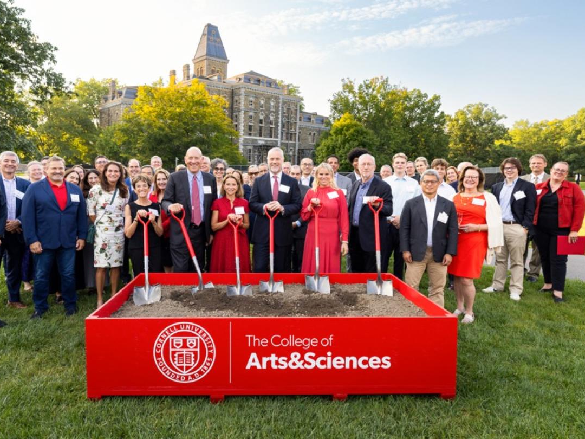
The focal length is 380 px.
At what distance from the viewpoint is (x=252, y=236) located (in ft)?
15.6

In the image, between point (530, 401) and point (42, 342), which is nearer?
point (530, 401)

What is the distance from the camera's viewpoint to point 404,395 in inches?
112

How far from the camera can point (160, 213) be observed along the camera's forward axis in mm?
4504

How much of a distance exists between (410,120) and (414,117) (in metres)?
0.57

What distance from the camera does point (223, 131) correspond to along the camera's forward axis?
122 feet

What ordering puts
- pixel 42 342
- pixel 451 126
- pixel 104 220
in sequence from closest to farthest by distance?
pixel 42 342
pixel 104 220
pixel 451 126

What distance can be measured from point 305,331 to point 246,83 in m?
59.3

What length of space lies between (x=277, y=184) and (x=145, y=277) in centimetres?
204

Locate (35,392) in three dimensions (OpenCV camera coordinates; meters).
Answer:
(-1.88, 1.26, 2.66)

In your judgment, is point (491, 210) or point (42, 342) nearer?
point (42, 342)

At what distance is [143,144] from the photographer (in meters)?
32.6

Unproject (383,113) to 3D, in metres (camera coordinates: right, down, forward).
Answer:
(9.61, -11.32, 42.01)

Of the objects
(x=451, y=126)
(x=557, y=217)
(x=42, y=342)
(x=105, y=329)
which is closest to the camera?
(x=105, y=329)

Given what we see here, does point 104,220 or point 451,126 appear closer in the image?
point 104,220

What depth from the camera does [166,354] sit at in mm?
2583

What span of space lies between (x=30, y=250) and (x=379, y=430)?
377 centimetres

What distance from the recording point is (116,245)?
4319mm

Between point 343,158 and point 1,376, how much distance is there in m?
35.5

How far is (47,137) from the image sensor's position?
1644 inches

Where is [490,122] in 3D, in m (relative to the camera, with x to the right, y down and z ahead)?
(27.25, -13.44, 55.85)

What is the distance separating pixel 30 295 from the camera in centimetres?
488

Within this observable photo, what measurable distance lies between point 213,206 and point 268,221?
0.70 m
